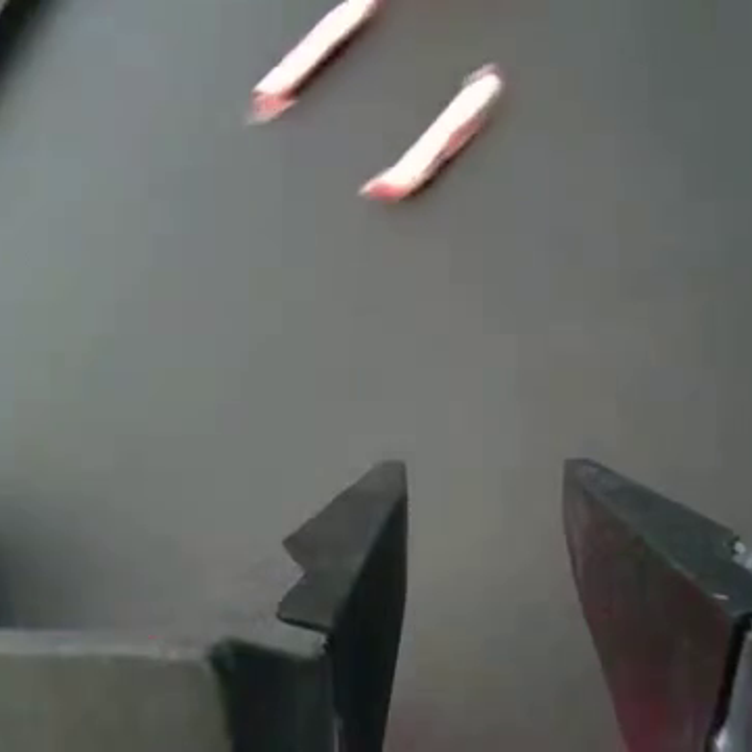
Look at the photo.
Vertical misalignment, gripper frame, to the thin pinkish-white candy stick at (460,122): how much and which way? (in centimeters) A rough figure will do. Tell me briefly.
Go 6 centimeters up.
After a 10 centimeters push forward along its pointing axis, is the end effector still shy of the thin pinkish-white candy stick at (460,122)?
yes
